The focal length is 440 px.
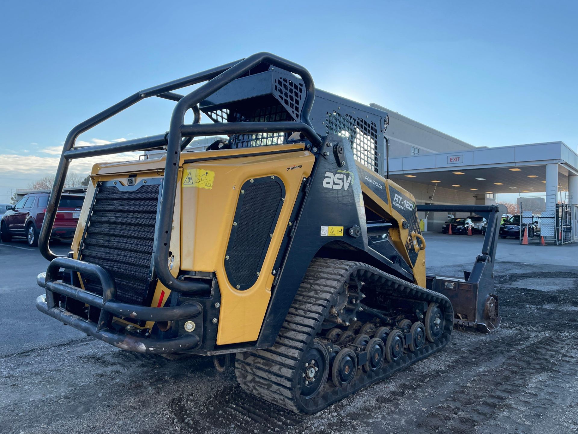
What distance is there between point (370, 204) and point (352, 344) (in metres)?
1.31

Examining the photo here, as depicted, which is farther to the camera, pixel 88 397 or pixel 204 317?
pixel 88 397

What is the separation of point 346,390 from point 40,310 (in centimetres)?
242

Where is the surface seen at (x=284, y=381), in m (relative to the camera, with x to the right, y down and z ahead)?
(-0.03, 1.03, 2.76)

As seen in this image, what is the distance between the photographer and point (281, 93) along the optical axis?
11.2 feet

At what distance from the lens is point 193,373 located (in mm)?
3758

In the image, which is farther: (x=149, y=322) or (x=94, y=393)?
(x=94, y=393)

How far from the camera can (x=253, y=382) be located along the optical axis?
115 inches

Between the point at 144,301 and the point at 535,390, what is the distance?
3.20 metres

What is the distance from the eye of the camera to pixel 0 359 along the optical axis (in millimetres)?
4117

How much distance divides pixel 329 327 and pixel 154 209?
1611 millimetres

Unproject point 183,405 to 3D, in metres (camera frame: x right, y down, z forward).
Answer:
(-0.76, 1.35, 3.15)

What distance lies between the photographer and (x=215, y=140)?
3.84 metres

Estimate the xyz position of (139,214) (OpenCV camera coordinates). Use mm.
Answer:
(-1050, -18, 3082)

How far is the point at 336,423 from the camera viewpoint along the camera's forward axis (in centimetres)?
295

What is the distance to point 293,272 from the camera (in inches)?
115

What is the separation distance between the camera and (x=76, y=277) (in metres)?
3.38

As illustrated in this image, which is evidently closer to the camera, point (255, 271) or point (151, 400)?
point (255, 271)

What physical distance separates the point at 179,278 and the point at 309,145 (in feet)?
4.16

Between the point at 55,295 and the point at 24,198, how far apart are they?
13.9 metres

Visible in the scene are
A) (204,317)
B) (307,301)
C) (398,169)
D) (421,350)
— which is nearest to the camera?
(204,317)

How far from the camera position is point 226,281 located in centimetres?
260

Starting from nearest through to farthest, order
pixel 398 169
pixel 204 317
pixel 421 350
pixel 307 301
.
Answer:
pixel 204 317, pixel 307 301, pixel 421 350, pixel 398 169
